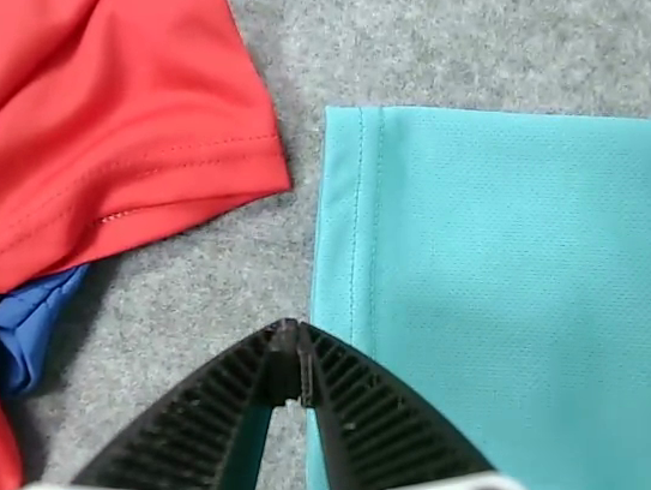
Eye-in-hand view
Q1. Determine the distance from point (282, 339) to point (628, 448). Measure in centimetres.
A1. 11.2 cm

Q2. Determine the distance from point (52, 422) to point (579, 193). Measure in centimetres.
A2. 18.5 cm

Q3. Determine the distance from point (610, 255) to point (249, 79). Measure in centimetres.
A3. 12.5 cm

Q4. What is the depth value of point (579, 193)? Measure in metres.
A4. 0.175 m

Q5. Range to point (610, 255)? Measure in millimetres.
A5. 171 mm

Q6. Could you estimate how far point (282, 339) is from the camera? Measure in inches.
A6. 4.9 in

